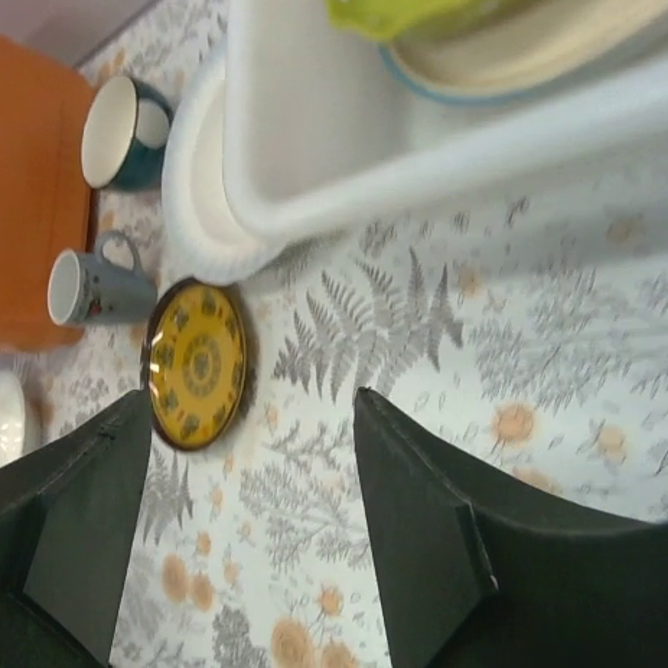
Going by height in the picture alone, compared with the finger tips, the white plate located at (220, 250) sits higher.
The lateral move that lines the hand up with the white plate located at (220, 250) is 0.028 m to the left.
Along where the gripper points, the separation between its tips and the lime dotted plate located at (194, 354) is 0.223 m.
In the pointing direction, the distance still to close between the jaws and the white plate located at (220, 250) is 0.245 m.
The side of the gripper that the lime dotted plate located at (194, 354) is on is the left.
